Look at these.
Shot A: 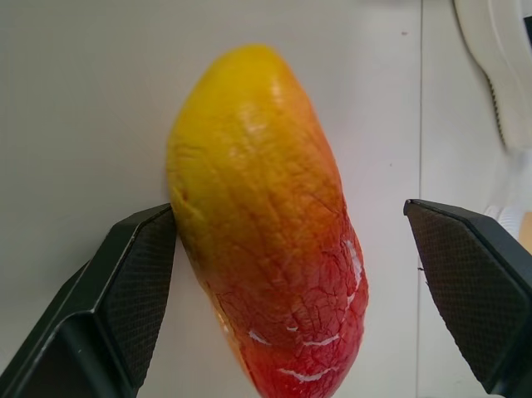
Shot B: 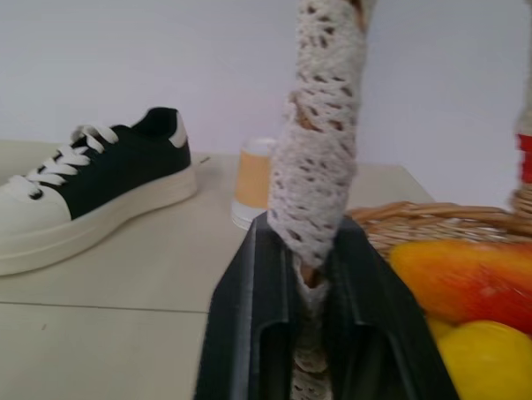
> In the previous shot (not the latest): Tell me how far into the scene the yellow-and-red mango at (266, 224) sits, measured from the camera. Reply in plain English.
Somewhere near 6.9 cm.
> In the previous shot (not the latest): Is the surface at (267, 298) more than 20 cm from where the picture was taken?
Nope
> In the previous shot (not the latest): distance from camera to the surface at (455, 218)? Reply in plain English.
It's about 7.7 cm away.
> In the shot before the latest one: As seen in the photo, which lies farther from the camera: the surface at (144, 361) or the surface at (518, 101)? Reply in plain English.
My answer is the surface at (518, 101).
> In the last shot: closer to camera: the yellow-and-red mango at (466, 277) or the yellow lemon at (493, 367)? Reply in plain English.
the yellow lemon
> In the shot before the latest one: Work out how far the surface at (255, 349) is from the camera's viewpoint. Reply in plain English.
Looks like 8.6 cm.
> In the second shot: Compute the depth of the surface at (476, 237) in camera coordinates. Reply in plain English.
It's about 24.0 cm away.
